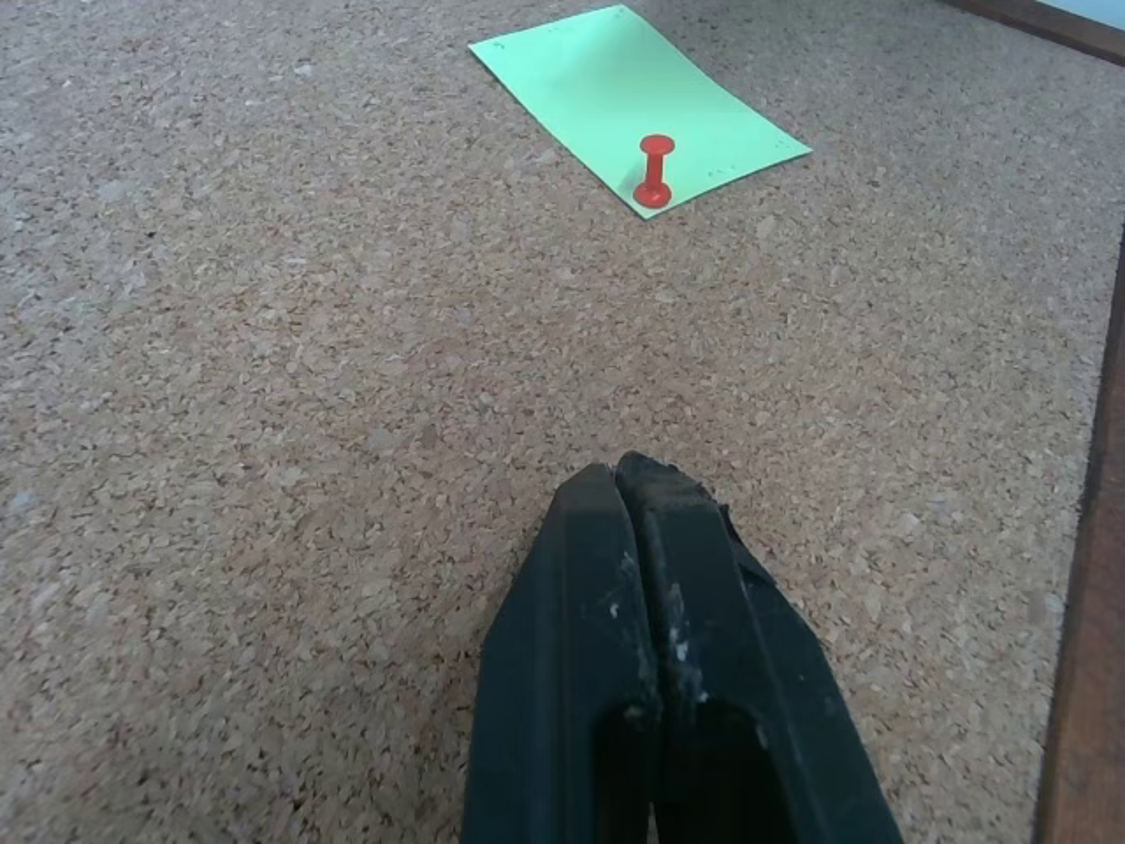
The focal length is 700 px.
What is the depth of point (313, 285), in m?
0.122
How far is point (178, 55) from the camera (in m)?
0.155
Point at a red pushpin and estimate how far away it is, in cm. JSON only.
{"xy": [654, 169], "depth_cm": 14.2}
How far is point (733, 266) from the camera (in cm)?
13.7
